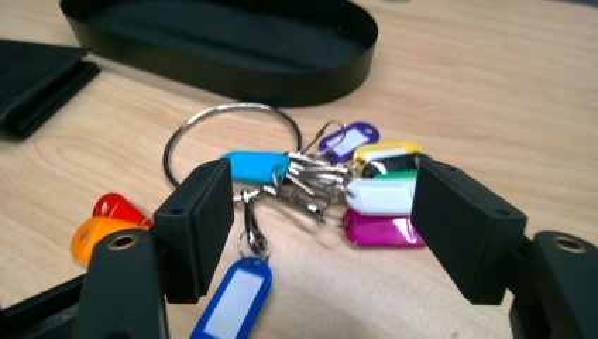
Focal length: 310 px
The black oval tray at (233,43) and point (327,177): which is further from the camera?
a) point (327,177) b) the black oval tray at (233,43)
b) the black oval tray at (233,43)
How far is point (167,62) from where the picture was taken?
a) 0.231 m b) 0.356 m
a) 0.231 m
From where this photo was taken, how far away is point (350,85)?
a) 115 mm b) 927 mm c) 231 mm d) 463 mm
c) 231 mm
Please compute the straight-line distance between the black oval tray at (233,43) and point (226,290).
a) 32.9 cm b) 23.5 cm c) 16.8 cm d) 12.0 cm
b) 23.5 cm
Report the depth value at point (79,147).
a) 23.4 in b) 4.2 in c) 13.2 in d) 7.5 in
d) 7.5 in
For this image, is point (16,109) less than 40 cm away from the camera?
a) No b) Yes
b) Yes
